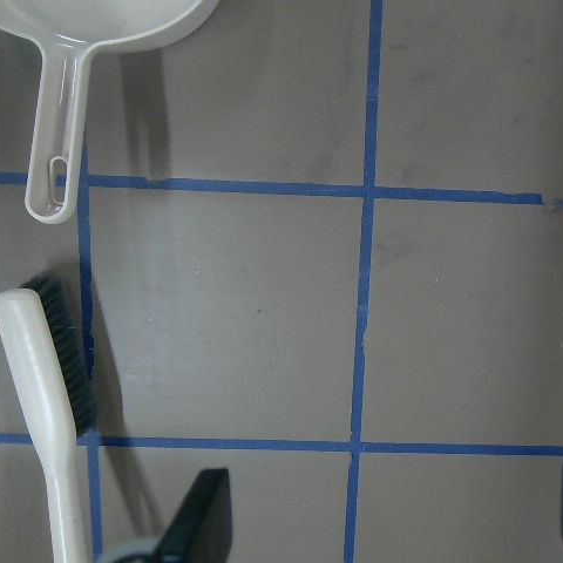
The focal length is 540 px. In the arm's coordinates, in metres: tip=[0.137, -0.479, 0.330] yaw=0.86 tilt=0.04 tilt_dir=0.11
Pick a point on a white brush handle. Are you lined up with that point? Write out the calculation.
White brush handle: pixel (17, 307)
Spot straight below the gripper: (358, 302)
Gap right in the image ~ -0.267 m
Gap up in the image ~ 0.011 m
Image right, in the arm's axes = (cos(yaw), sin(yaw)) = (cos(0.86), sin(0.86)) = (0.652, 0.758)
Image up, in the arm's axes = (-sin(yaw), cos(yaw)) = (-0.758, 0.652)
Move = gap right * image right + gap up * image up = -0.267 * (0.652, 0.758) + 0.011 * (-0.758, 0.652) = (-0.182, -0.195) m
New position = tip + move = (0.137, -0.479) + (-0.182, -0.195) = (-0.045, -0.674) m
Length of the move = sqrt((-0.182)**2 + (-0.195)**2) = 0.267 m
Lined up (within 0.02 m)? 0.267 >= 0.02, so no
